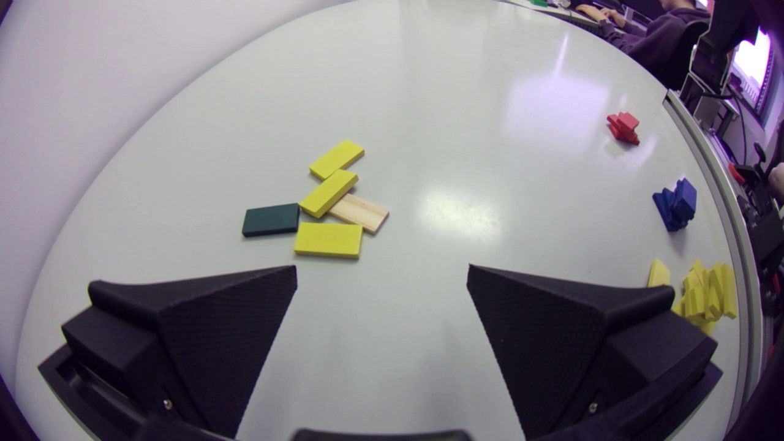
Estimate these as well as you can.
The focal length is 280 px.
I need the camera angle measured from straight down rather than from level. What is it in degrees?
35

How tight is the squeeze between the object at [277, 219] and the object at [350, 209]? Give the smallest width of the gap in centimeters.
2.2

